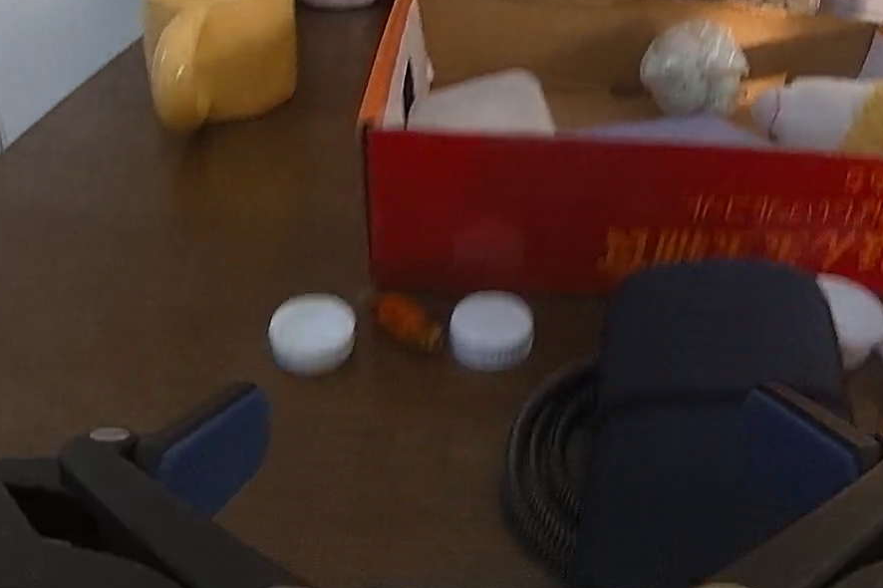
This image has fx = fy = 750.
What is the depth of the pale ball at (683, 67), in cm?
45.1
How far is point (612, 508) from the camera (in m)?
0.165
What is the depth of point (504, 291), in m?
0.287
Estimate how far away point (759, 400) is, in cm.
12.7
